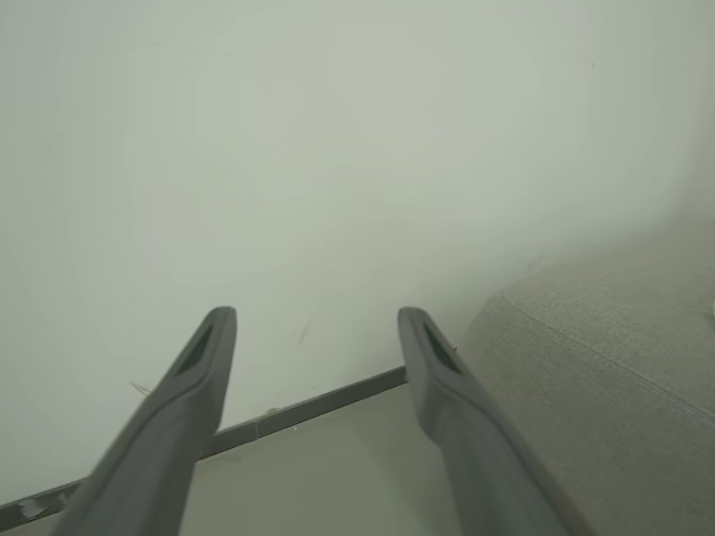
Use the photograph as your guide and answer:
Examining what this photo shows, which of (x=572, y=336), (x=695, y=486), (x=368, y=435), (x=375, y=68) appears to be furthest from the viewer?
(x=368, y=435)

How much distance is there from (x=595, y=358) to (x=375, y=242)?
398mm

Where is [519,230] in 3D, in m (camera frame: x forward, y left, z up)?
(0.927, -0.354, 0.080)

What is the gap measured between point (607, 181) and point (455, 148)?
475mm

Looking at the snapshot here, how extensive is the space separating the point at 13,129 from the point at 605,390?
0.71 m

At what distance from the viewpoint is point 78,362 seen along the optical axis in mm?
555

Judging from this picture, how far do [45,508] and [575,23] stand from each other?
123.0 centimetres

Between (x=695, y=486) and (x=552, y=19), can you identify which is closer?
(x=695, y=486)

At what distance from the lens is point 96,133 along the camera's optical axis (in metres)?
0.48

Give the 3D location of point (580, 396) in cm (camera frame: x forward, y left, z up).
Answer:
(44.8, -24.2, -14.0)

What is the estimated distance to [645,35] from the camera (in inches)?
32.95

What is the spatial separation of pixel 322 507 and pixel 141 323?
0.41 metres

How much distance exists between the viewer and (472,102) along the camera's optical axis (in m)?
0.73

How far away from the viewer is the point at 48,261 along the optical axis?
0.50 m

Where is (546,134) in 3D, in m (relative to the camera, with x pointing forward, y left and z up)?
(0.844, -0.372, 0.263)

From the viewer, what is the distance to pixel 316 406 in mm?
815

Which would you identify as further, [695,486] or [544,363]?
[544,363]

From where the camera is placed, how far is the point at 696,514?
1.156 ft

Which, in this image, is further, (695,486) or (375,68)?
(375,68)

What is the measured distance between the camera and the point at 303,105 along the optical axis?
0.59 metres

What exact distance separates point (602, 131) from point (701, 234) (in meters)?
0.34

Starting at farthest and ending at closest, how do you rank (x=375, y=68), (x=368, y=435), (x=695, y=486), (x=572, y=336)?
(x=368, y=435) → (x=375, y=68) → (x=572, y=336) → (x=695, y=486)

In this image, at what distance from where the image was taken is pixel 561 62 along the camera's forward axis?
78.1cm
